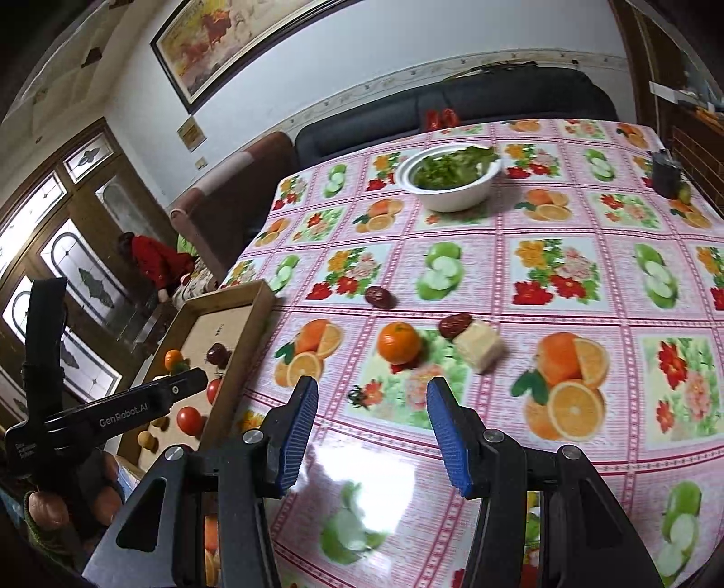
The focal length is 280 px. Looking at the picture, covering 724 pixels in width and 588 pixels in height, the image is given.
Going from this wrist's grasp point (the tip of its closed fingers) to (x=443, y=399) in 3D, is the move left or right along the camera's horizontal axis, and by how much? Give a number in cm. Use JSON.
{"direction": "right", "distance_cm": 2.7}

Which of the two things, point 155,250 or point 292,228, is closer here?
point 292,228

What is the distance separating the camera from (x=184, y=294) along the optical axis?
1.769 metres

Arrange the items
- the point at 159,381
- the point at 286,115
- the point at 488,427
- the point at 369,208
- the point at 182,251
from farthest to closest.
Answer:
1. the point at 182,251
2. the point at 286,115
3. the point at 369,208
4. the point at 488,427
5. the point at 159,381

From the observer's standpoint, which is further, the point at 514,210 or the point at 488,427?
the point at 514,210

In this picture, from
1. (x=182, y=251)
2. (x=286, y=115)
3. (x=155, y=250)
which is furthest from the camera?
(x=182, y=251)

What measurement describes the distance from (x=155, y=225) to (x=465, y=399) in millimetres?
3672

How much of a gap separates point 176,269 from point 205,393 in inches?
85.76

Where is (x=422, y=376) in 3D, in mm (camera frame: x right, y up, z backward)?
(44, -54, -224)

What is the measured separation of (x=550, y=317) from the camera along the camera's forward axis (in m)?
0.205

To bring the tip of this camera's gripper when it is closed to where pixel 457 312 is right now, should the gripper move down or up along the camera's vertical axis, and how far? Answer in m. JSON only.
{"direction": "up", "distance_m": 0.036}

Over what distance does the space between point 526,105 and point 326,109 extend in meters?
1.222

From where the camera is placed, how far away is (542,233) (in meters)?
0.264

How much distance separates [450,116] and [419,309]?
47.48 inches

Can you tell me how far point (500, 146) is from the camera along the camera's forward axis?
37.9 cm

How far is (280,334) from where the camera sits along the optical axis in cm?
33.0

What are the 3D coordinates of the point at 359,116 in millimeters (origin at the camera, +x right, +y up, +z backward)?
(-56, 1090, -1287)

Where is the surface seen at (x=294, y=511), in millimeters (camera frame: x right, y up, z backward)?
(-61, -162, -178)

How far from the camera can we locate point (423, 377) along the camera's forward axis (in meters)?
0.223

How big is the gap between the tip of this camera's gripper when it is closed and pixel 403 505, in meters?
0.104

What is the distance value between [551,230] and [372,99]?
5.339ft

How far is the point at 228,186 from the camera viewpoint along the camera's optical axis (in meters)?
1.295

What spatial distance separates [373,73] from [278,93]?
0.693 metres

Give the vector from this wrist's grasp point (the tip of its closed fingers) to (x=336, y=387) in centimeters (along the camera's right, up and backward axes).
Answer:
(-3.1, -3.4, -12.0)

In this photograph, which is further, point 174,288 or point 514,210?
point 174,288

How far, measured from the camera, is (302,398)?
0.100 m

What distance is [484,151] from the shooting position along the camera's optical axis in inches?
11.90
